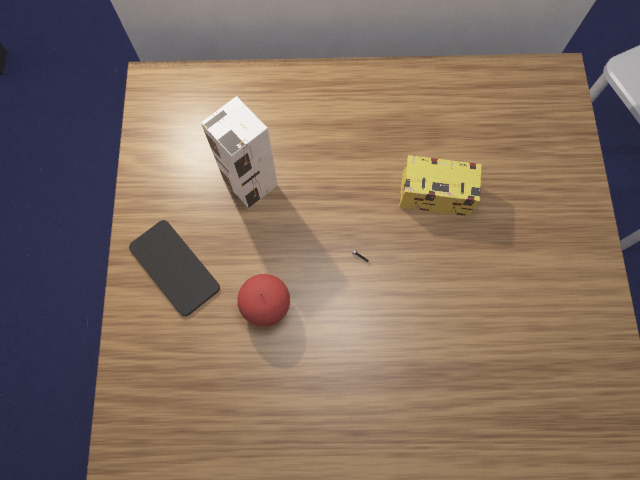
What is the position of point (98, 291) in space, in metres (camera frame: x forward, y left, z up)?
(1.675, 0.672, -0.156)

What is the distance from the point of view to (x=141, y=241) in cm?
92.2

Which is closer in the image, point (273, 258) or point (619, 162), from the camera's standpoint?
point (273, 258)

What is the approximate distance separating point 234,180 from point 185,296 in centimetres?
20.4

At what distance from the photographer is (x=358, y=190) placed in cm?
96.0

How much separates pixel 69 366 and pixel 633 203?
180.5cm

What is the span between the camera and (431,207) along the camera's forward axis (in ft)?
3.05

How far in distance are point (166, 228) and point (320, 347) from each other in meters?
0.33

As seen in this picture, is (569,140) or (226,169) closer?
(226,169)

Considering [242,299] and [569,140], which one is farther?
[569,140]

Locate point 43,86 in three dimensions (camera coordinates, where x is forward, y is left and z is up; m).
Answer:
(1.901, 0.952, 0.529)

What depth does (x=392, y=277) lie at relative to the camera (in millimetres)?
911

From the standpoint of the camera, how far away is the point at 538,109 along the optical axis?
1010 mm

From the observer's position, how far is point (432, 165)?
35.39 inches

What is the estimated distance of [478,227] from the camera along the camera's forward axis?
938 millimetres

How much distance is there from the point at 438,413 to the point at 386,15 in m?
0.72

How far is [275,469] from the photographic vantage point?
0.82 m
